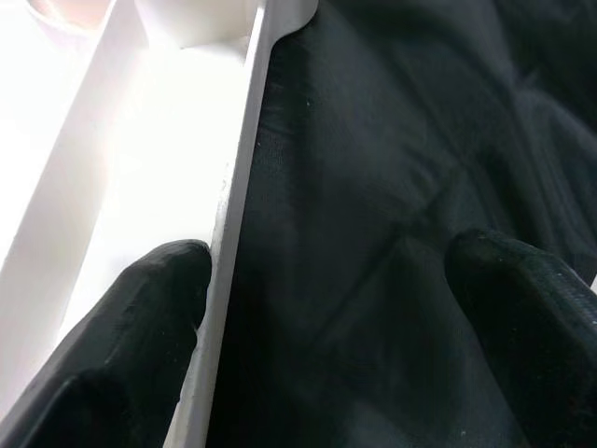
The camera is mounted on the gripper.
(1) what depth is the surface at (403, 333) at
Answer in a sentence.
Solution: In this image, the depth of the surface at (403, 333) is roughly 0.14 metres.
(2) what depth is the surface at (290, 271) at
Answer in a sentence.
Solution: In this image, the depth of the surface at (290, 271) is roughly 0.14 metres.
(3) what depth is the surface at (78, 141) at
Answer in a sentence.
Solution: In this image, the depth of the surface at (78, 141) is roughly 0.14 metres.
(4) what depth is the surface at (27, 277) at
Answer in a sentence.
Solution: In this image, the depth of the surface at (27, 277) is roughly 0.12 metres.
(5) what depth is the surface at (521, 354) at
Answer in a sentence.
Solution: In this image, the depth of the surface at (521, 354) is roughly 0.07 metres.
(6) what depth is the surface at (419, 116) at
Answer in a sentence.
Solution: In this image, the depth of the surface at (419, 116) is roughly 0.19 metres.
